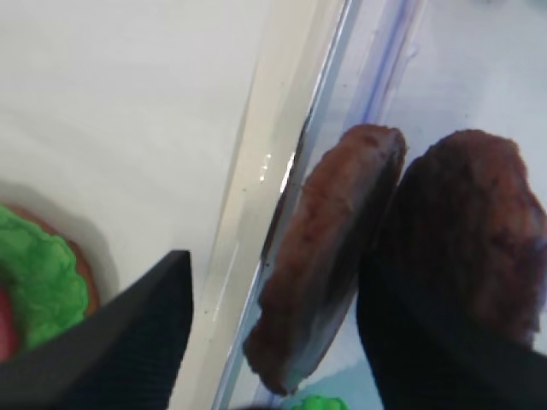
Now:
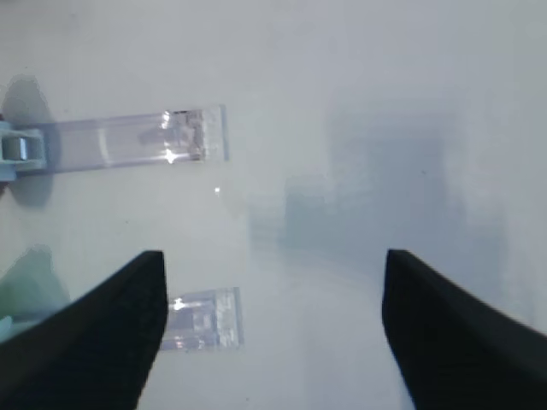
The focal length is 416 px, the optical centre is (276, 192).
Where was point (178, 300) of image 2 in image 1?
out of view
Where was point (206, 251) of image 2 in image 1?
out of view
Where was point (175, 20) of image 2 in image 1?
out of view
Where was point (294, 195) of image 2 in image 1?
out of view
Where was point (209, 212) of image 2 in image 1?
out of view
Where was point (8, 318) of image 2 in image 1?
out of view
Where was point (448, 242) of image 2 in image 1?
out of view
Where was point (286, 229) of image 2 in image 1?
out of view
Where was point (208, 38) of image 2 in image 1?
out of view
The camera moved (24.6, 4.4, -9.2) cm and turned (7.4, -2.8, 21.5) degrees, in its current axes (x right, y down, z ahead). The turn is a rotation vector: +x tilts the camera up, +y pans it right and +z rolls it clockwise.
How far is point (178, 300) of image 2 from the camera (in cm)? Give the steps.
Same point in image 1: out of view, so can't triangulate
Depth ≈ 27.9 cm
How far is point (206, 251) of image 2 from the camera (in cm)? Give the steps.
Same point in image 1: out of view, so can't triangulate
Depth ≈ 27.8 cm
